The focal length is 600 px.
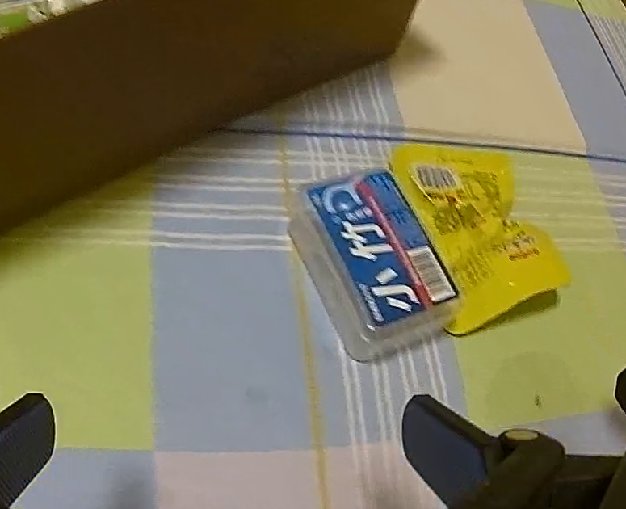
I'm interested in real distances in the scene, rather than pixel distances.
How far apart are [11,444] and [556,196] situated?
0.346m

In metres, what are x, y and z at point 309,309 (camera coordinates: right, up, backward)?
(-0.001, -0.026, -0.286)

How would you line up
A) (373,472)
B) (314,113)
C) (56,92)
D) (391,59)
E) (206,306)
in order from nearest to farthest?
(56,92) → (373,472) → (206,306) → (314,113) → (391,59)

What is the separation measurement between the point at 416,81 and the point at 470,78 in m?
0.045

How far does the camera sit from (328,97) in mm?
355

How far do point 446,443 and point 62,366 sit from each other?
0.183 metres

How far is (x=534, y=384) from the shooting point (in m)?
0.294

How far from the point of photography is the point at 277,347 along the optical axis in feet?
0.892

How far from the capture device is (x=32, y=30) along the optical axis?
178 mm

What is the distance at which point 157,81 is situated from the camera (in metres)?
0.251

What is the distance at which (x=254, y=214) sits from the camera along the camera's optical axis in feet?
1.000

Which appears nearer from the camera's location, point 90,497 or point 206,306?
point 90,497

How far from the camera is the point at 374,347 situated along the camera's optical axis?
265 mm

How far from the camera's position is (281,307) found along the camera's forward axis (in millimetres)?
282

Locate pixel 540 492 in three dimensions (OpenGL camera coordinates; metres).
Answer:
(0.036, -0.036, -0.083)

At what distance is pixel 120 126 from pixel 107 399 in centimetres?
12.3

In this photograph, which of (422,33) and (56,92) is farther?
(422,33)

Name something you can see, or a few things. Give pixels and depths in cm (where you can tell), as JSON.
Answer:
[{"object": "brown box", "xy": [99, 115], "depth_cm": 24.4}, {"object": "yellow pouch", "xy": [487, 229], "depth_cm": 30.8}, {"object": "blue-labelled clear case", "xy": [378, 261]}, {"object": "checked tablecloth", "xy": [164, 309], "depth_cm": 26.7}]
